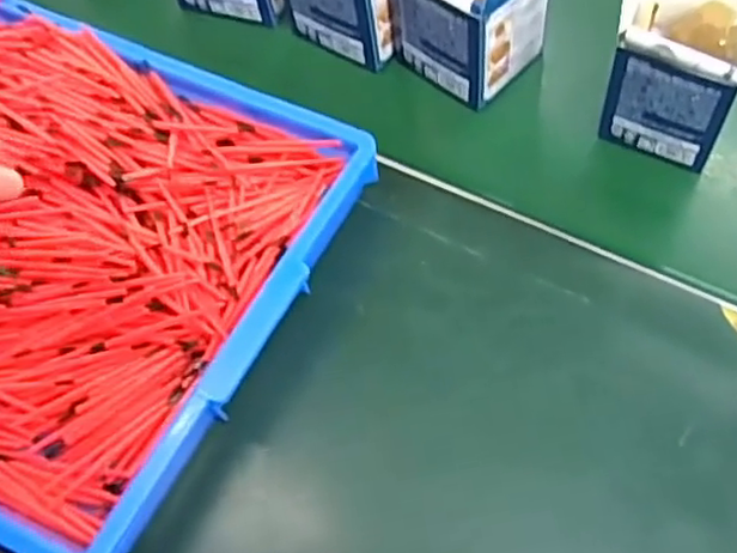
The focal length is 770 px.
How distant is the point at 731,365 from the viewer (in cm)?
44.4

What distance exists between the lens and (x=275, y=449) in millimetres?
474

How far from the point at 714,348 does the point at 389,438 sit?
20.9 centimetres

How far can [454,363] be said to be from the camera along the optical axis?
1.600ft

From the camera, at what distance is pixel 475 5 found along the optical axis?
485 mm

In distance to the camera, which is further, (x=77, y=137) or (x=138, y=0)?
(x=138, y=0)

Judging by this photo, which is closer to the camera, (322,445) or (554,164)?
(322,445)

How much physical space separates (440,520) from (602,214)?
0.251 m

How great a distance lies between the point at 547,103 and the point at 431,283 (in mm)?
185

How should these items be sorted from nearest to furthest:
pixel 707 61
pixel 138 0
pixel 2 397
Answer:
pixel 707 61 < pixel 2 397 < pixel 138 0

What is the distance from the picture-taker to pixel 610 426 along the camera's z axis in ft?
1.486

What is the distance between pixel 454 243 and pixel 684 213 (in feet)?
0.574

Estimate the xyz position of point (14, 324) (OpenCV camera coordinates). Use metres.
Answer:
(-0.199, 0.027, 0.491)

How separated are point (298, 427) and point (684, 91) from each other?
318mm

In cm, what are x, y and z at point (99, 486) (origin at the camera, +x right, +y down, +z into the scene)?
(-13.8, 11.1, 44.6)

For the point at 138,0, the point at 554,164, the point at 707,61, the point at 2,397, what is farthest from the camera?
the point at 138,0

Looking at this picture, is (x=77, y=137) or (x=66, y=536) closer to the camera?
(x=66, y=536)

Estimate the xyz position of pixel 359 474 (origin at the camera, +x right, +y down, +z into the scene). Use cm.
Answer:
(-0.3, 11.9, 47.5)

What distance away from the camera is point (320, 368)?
488 mm

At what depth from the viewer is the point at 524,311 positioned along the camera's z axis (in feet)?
1.580

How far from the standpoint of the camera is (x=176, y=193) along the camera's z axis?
1.668 feet

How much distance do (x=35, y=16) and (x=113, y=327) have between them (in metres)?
0.235

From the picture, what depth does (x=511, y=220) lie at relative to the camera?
49.8 cm
